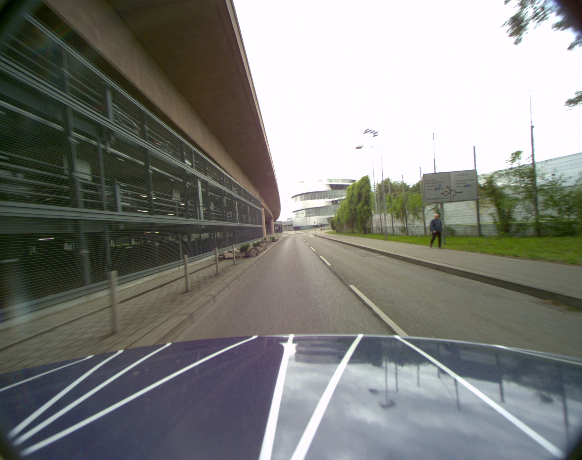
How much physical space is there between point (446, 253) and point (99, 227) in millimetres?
12807

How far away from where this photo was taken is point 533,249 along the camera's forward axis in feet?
26.2

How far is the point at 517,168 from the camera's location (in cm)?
1160

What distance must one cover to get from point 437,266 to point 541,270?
236 cm

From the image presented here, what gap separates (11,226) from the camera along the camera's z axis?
3.64 meters

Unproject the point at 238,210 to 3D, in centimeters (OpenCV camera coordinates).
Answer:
(-480, -195, 1840)

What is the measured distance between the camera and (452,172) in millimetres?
11803

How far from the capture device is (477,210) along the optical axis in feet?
44.0

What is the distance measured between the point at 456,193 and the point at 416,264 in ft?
23.4

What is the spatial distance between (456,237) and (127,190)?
18.2 metres

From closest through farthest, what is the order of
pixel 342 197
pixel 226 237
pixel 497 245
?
pixel 497 245
pixel 226 237
pixel 342 197

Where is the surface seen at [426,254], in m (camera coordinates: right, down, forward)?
(6.25, 1.03, 9.48)

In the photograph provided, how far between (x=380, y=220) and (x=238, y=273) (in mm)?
22266

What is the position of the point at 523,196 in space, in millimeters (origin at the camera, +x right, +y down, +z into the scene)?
(13061, -2040, 11550)

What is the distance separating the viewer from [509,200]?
39.4 feet

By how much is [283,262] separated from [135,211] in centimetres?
654

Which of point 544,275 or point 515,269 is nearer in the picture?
point 544,275

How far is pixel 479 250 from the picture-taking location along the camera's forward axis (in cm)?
949

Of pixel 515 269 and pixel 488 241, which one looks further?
pixel 488 241

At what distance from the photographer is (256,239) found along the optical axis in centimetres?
2531

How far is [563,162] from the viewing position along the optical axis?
10.1m

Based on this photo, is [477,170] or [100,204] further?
[477,170]

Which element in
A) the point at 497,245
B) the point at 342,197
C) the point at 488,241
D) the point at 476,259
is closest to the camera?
the point at 476,259
